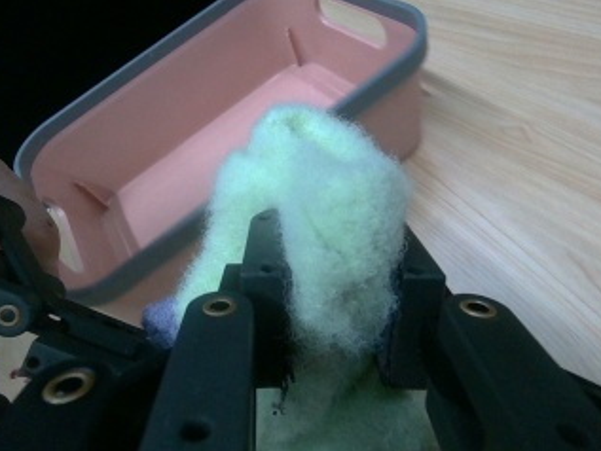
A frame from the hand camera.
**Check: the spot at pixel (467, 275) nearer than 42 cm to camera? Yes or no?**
yes

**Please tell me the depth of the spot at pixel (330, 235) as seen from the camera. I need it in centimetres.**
The depth is 7.7 cm.

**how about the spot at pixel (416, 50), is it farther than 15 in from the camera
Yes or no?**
no

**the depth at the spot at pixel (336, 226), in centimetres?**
Estimated at 7.7 cm.

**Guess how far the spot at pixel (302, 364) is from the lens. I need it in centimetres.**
8.1 cm.

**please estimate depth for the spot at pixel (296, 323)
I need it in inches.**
Roughly 3.1 in from the viewpoint.

